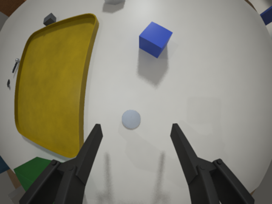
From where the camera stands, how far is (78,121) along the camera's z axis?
0.122 metres

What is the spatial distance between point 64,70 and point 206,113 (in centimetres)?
22.6

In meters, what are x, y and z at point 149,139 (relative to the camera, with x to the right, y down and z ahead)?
(0.018, 0.050, 0.134)

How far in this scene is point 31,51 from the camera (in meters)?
0.136

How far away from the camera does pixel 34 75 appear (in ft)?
0.445

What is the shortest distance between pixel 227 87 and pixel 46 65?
1.043 feet

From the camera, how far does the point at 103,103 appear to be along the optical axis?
5.33 inches

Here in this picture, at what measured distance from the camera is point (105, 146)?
13.5 cm

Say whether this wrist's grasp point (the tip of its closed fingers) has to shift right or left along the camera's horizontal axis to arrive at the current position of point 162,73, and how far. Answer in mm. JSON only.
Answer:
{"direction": "right", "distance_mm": 34}

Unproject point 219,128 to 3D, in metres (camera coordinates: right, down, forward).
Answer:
(0.137, 0.043, 0.132)

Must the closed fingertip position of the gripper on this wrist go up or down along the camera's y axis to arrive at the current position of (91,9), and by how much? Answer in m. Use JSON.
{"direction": "up", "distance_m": 0.207}

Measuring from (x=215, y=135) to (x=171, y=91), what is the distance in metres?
0.106

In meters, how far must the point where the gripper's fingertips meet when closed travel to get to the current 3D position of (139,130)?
0.033

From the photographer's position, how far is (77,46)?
13.3 centimetres

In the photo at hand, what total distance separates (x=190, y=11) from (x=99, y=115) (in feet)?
0.807

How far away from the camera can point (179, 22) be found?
0.436ft

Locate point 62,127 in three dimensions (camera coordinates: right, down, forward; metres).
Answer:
(-0.115, 0.040, 0.134)

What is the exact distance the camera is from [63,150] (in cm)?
13.4

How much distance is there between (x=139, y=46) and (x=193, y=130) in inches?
5.45

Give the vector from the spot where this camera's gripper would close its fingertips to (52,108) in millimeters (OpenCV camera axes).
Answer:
(-136, -19, 31)

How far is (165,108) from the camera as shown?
134 mm

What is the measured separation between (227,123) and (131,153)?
0.168 metres
